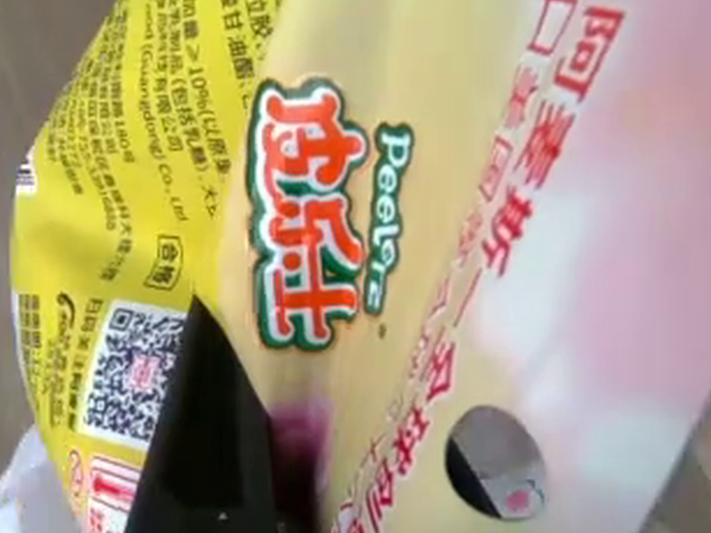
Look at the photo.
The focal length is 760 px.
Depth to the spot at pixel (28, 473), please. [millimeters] Estimated at 278mm.
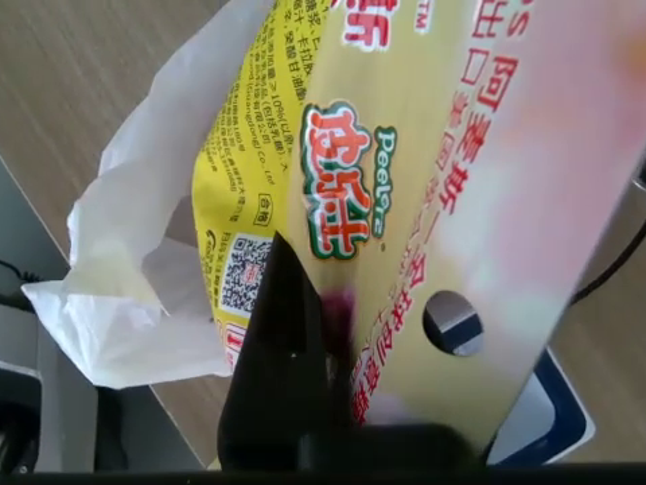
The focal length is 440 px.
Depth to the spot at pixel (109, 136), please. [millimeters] Estimated at 265mm.
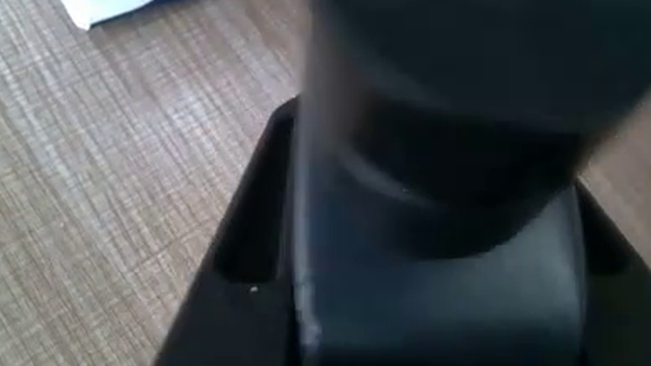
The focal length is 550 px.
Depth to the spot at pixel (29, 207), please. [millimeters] Estimated at 148mm.
